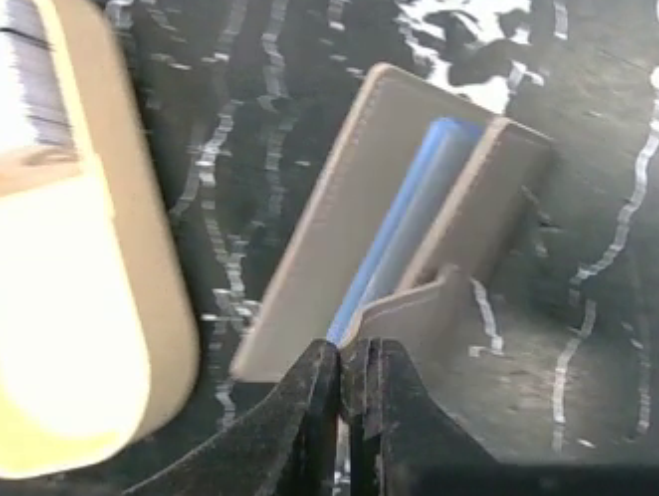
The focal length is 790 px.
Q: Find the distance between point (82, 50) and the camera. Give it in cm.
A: ~28.8 centimetres
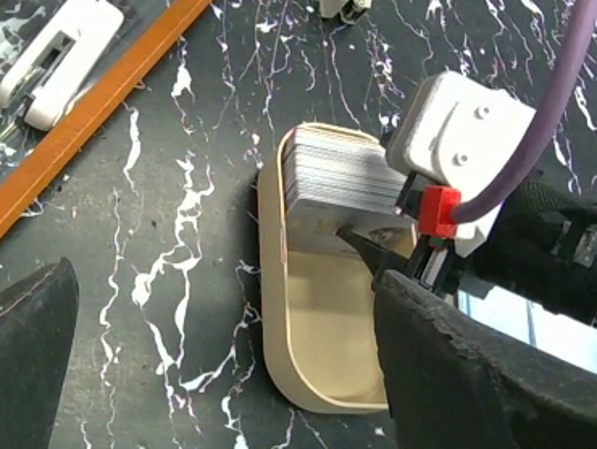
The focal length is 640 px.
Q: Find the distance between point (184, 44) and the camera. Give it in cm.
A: ~46.9 centimetres
